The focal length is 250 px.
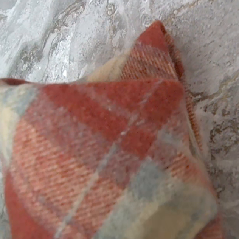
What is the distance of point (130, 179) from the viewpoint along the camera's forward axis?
10.5 cm

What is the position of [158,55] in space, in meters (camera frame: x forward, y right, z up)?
(0.149, 0.024, 0.035)

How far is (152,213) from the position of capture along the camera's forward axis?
0.100m

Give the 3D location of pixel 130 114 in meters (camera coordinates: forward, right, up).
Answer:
(0.117, 0.006, 0.002)

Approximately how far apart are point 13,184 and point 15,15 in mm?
276

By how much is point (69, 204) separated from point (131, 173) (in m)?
0.028

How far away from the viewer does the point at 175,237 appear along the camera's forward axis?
0.333ft

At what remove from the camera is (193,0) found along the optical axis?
0.507ft

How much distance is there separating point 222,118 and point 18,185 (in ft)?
0.353

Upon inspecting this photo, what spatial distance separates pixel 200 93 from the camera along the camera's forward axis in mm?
148

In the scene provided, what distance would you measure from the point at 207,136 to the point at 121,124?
5.7 cm

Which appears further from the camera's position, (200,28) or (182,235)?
(200,28)

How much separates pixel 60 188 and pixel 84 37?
157 millimetres

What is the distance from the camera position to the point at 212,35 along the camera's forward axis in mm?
144

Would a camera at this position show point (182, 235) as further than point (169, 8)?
No

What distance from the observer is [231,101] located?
13.4 centimetres

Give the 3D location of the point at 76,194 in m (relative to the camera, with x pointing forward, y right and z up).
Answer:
(0.109, -0.017, -0.029)

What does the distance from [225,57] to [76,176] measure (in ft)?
0.326

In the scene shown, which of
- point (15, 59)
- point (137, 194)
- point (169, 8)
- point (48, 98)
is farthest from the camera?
point (15, 59)

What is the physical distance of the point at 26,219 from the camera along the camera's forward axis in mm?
118

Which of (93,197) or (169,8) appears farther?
(169,8)

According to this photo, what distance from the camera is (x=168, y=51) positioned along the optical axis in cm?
14.9

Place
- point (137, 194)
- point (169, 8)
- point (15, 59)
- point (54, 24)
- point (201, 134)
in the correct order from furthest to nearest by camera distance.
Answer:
point (15, 59) → point (54, 24) → point (169, 8) → point (201, 134) → point (137, 194)
